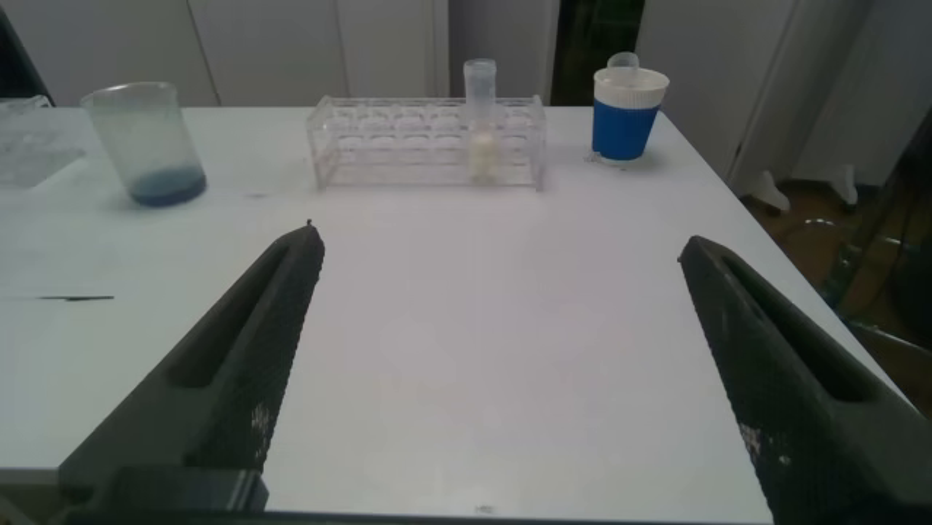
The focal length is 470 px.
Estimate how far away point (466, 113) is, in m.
0.49
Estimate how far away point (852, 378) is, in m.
0.08
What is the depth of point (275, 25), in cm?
128.2
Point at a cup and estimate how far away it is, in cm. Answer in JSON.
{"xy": [629, 86], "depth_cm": 50.1}
